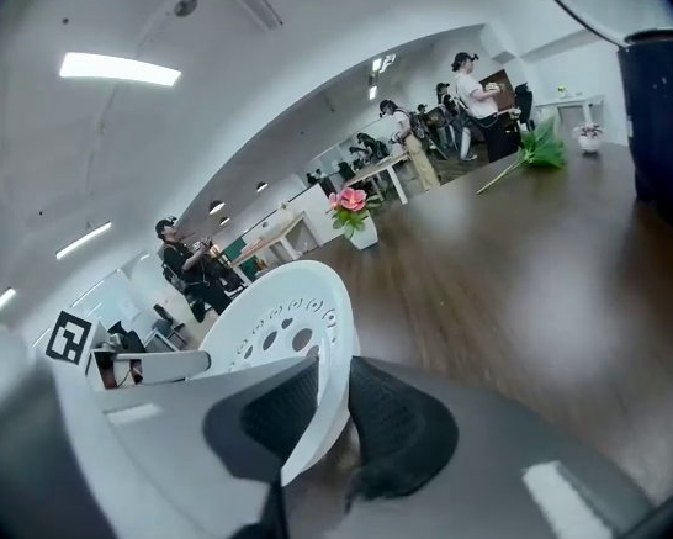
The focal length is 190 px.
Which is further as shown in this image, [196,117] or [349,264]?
[196,117]

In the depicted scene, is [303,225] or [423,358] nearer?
[423,358]

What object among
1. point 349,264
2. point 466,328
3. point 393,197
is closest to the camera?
point 466,328

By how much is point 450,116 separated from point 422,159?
5.007 feet

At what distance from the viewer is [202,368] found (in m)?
0.158

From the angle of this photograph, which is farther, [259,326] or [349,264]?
[349,264]

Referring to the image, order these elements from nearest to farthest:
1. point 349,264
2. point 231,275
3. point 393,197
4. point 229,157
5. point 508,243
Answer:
point 508,243
point 349,264
point 229,157
point 231,275
point 393,197

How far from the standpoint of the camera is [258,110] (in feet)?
6.759

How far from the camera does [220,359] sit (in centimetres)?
16.9

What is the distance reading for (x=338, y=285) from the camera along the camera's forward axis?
13.3 centimetres

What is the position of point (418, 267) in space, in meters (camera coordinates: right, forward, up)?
(0.132, 0.286, 0.004)

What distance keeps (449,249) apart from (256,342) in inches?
11.88

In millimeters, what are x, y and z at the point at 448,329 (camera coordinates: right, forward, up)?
(119, 178, -65)

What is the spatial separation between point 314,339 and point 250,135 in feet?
10.511

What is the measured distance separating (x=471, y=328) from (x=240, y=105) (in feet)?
11.320

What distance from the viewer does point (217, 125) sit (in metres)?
2.167

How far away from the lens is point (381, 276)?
0.321 m

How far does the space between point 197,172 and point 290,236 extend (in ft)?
6.882

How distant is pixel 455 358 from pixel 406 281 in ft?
0.467

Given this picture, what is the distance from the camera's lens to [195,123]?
212.1 centimetres

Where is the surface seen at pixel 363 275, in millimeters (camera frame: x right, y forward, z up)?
(51, 358, -12)

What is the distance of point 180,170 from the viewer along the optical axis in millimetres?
2571

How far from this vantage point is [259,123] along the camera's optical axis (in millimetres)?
2171
